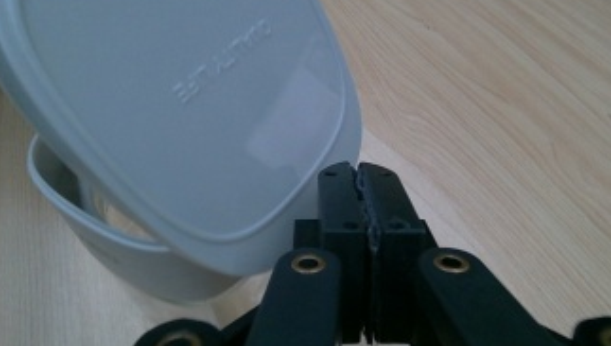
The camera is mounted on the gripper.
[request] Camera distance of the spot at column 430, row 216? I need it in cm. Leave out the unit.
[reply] 23.9
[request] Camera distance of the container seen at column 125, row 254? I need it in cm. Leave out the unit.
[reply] 11.8
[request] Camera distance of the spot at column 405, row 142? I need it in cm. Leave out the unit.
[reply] 27.4
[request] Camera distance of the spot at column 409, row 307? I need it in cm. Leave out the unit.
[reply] 7.7
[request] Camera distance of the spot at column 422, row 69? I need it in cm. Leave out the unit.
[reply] 32.2
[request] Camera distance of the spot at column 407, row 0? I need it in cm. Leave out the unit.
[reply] 38.5
